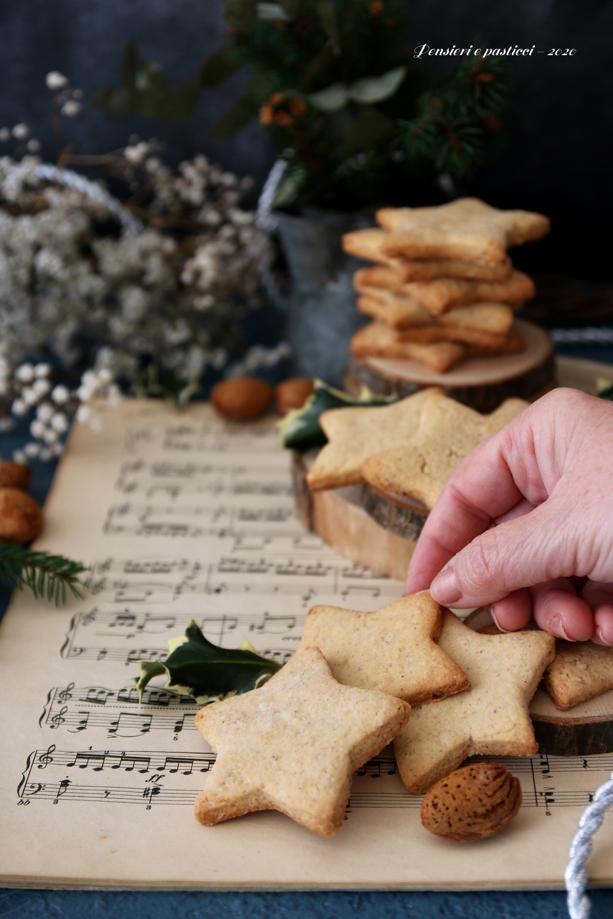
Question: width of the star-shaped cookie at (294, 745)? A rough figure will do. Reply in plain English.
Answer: The real-world width of the star-shaped cookie at (294, 745) is close to 71 millimeters.

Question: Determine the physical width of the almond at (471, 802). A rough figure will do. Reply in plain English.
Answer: A grasp on the almond at (471, 802) requires a jaw opening of about 23 millimeters.

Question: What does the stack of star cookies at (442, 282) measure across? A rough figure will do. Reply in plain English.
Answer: The span of the stack of star cookies at (442, 282) from edge to edge is 97 millimeters.

